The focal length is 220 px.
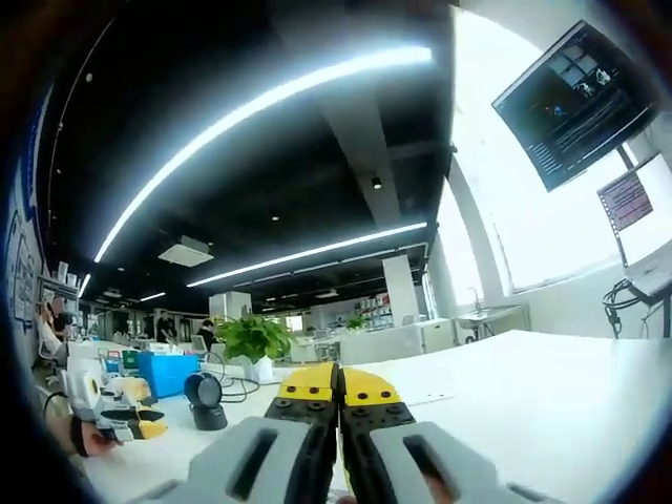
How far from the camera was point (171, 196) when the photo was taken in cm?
224.2

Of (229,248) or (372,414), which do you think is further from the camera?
(229,248)

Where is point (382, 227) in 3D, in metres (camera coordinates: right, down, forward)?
(0.627, -0.584, 4.054)

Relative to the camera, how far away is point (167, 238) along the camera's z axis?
9.897 ft

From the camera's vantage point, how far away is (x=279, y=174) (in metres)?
2.51

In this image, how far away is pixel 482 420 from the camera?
249mm

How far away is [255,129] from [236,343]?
6.637 feet

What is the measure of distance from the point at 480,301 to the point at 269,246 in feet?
11.81

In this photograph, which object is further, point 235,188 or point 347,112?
point 235,188

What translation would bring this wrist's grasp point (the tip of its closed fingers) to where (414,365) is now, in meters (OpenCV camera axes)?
(0.244, 0.362, 0.644)

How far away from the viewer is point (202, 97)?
1.25 meters

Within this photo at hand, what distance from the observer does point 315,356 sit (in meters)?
3.97

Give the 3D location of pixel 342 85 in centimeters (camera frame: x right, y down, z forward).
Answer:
(-5.3, -153.3, 152.7)

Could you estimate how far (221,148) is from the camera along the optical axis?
189.9 centimetres

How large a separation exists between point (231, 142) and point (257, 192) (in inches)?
35.48

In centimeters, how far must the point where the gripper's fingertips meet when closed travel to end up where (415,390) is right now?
50.7

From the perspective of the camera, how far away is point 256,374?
32.04 inches

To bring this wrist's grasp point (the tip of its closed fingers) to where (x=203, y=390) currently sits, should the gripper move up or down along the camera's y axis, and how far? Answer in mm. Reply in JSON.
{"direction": "down", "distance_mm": 225}

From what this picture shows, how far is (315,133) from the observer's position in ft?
6.75

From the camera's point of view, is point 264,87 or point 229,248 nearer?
point 264,87

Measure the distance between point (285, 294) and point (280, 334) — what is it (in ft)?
15.44

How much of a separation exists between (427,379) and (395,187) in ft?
9.80

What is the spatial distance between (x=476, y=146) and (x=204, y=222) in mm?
3755

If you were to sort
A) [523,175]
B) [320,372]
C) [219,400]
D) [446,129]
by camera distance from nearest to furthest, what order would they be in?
[320,372] → [219,400] → [523,175] → [446,129]

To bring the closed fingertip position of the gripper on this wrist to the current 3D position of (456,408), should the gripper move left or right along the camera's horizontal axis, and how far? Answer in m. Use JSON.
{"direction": "right", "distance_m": 0.201}

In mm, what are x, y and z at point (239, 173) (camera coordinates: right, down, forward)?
(-1314, -1029, 2315)

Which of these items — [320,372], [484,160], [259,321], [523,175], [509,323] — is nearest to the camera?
[320,372]
